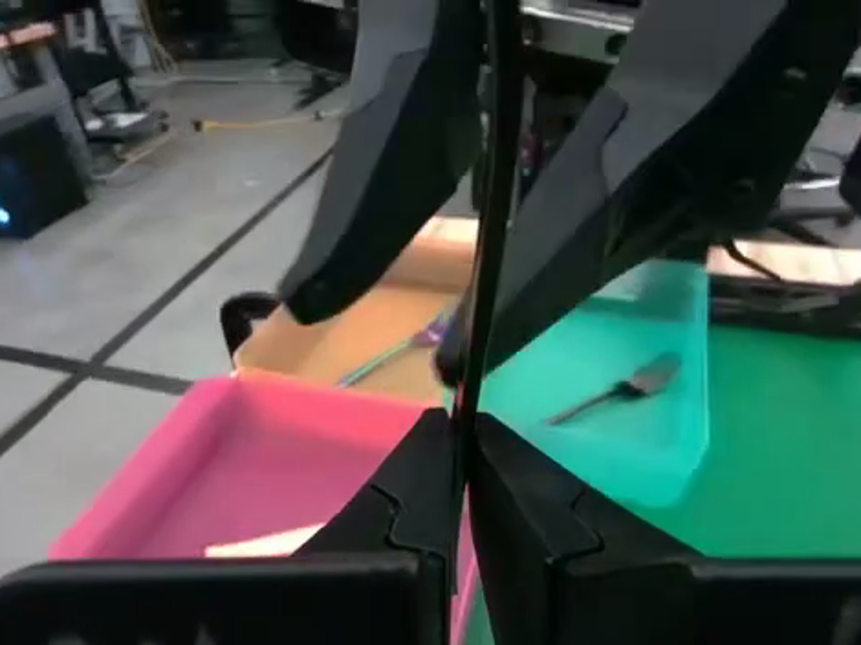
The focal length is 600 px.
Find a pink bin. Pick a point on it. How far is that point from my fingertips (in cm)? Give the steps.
Where the fingertips would meet: pixel (460, 439), depth ≈ 11.0 cm
Pink bin: pixel (266, 448), depth ≈ 50.2 cm
Ahead = object depth - fingertip depth = 50.2 - 11.0 = 39.2 cm
Right of the fingertips ≈ -12.7 cm
Down from the fingertips ≈ 7.6 cm
Total distance = √(ahead² + right² + down²) = √(39.2² + (-12.7)² + 7.6²) = 41.9 cm
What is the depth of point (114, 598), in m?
0.04
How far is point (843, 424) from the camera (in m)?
0.47
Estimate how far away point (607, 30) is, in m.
0.12
